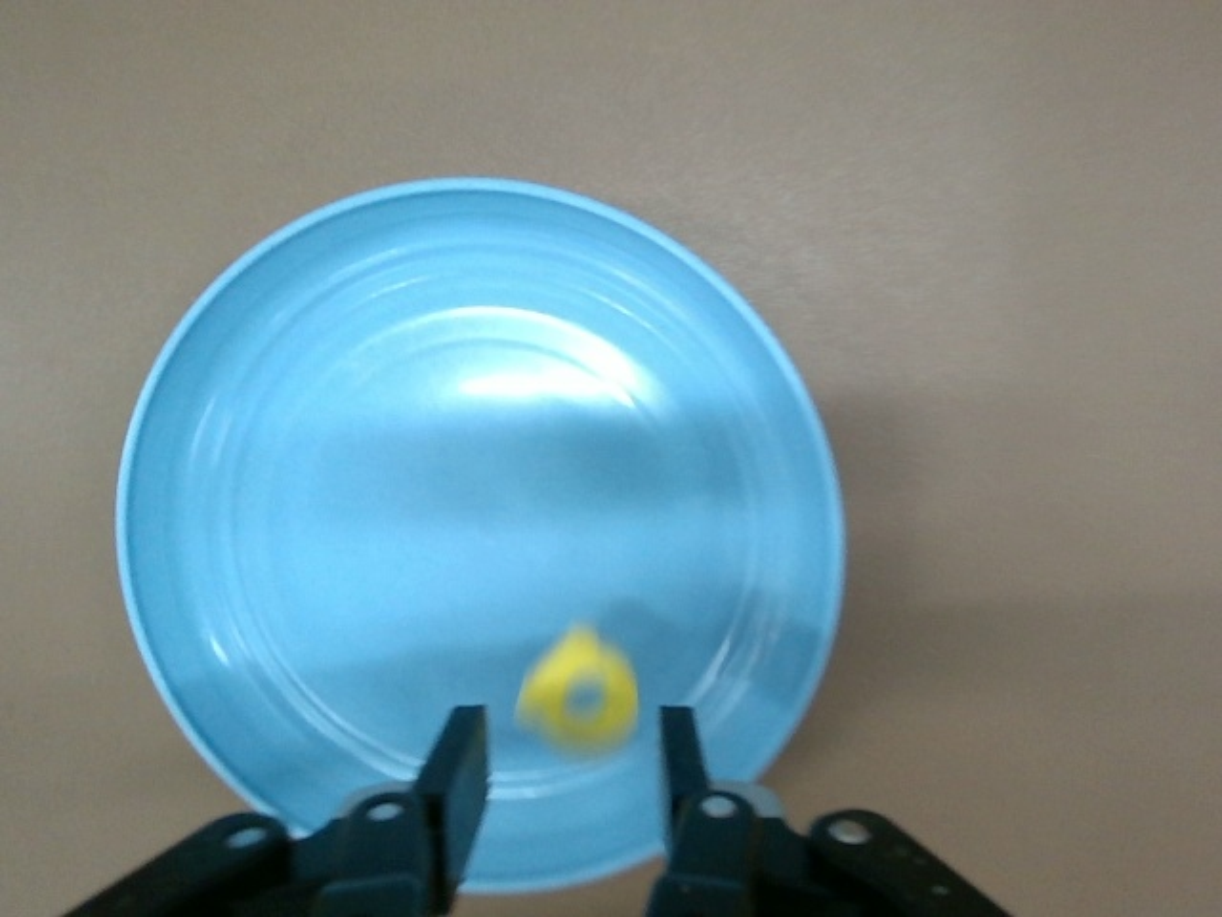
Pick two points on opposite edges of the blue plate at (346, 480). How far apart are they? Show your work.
Real span ≈ 19.8 cm
Edge pixels: (137, 408), (828, 651)
Span in the image = √((828 - 137)² + (651 - 408)²) = 732 px
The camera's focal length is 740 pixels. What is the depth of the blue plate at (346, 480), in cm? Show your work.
Distance from the camera = focal length · real span / span in the image = 740 · 19.8 / 732 = 20.0 cm
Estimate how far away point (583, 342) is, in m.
0.212
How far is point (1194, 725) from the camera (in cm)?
22.7
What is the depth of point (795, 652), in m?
0.206
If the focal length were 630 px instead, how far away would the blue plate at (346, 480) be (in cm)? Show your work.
Distance from the camera = focal length · real span / span in the image = 630 · 19.8 / 732 = 17.0 cm
